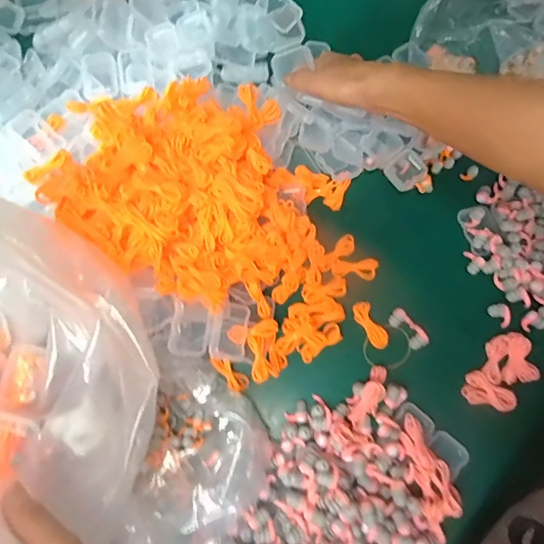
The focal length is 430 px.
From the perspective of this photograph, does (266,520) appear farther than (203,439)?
No

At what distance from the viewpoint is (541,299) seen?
1.488 feet

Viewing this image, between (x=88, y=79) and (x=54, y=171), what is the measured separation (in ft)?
0.454

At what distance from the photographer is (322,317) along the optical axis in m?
0.451

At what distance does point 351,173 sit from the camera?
0.490 m

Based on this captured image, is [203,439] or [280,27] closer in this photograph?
[203,439]

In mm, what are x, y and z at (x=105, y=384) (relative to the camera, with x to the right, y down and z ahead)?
(-121, 82, 310)

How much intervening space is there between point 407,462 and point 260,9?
0.547 m

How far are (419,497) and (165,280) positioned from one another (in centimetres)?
30.8

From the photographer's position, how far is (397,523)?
379 mm

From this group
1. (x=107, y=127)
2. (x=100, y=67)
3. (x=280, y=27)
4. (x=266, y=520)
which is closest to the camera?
(x=266, y=520)

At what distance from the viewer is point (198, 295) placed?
1.301ft

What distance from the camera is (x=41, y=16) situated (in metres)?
0.569

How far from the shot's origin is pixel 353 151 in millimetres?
471

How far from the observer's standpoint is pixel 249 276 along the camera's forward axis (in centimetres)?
42.9

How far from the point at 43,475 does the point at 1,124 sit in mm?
350

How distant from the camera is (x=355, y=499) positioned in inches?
15.01

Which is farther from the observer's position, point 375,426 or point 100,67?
point 100,67

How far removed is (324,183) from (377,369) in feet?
0.705

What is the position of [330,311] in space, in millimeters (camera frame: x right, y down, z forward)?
(62, 41, 452)

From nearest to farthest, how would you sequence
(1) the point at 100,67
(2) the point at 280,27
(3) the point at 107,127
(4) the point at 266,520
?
1. (4) the point at 266,520
2. (3) the point at 107,127
3. (1) the point at 100,67
4. (2) the point at 280,27

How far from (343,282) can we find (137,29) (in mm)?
384

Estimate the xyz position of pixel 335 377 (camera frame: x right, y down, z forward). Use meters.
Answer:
(0.101, 0.169, 0.686)
